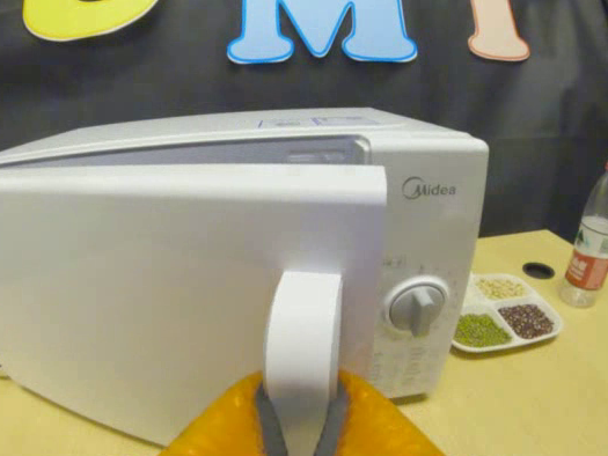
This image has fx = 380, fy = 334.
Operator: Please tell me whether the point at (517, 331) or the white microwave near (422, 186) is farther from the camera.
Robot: the point at (517, 331)
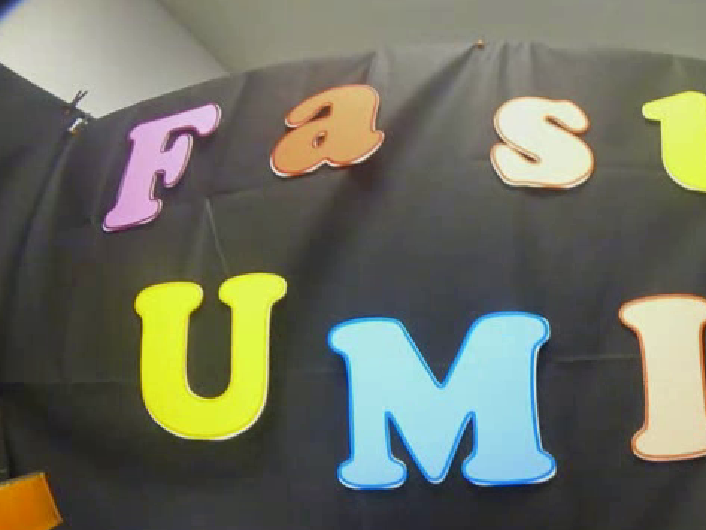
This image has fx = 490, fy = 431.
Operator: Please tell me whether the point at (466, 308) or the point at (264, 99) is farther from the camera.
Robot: the point at (264, 99)
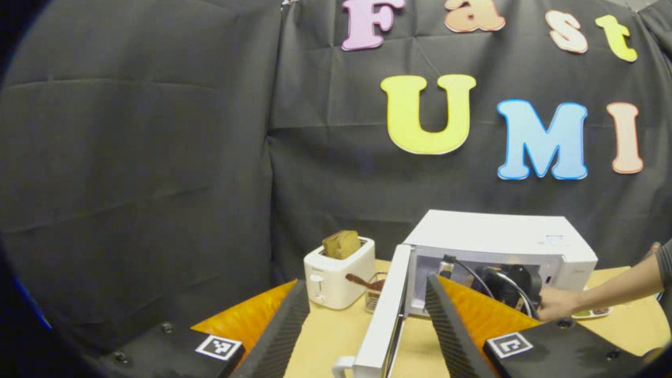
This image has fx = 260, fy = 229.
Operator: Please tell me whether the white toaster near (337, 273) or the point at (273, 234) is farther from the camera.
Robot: the point at (273, 234)
